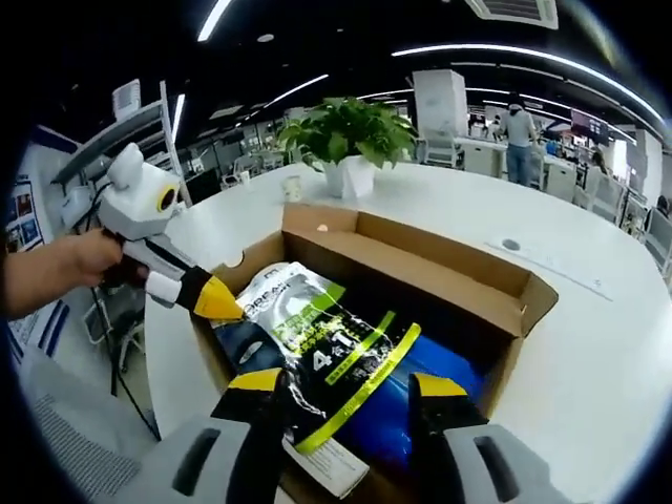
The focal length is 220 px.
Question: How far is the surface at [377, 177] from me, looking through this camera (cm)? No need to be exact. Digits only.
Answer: 79

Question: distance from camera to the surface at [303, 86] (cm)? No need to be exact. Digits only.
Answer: 403

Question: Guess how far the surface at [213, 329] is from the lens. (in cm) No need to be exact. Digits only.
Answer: 18

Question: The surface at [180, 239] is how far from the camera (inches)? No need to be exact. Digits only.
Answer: 25

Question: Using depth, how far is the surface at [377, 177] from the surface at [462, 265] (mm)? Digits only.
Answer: 630

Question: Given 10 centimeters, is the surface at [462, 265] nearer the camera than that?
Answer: no

